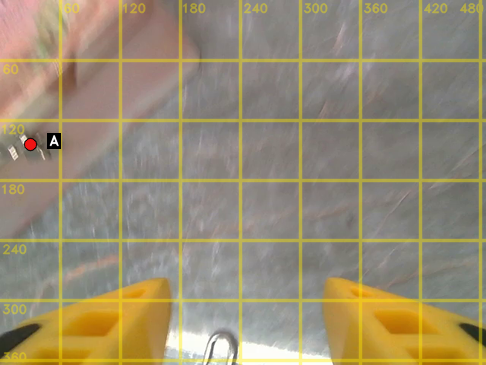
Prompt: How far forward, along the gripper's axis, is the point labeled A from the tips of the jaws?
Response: Estimated 11.2 cm.

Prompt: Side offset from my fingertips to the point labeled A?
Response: 13.9 cm left.

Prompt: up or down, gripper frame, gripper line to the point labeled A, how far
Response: Moving 1.0 cm up aligns it.

